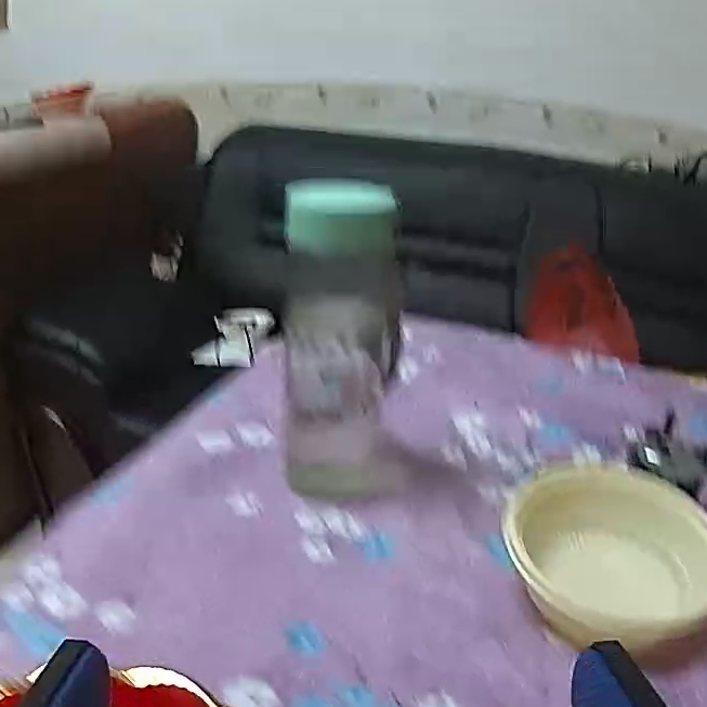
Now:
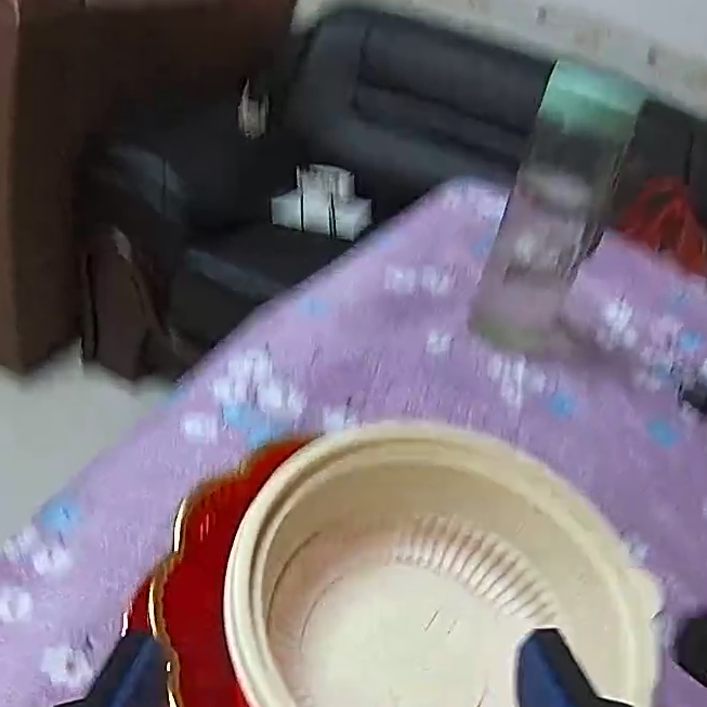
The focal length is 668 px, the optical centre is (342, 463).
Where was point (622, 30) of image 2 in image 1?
[512, 99]
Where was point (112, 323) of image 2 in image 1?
[61, 490]
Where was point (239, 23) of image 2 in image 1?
[137, 174]
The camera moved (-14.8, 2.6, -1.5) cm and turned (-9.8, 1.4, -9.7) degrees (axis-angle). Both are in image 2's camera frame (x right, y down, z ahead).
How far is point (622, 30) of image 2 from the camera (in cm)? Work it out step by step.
In image 1: (512, 99)
Lens distortion: too large to triangulate
Depth ≈ 132.6 cm
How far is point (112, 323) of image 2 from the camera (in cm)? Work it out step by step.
In image 1: (61, 490)
Lens distortion: too large to triangulate
Depth ≈ 144.2 cm
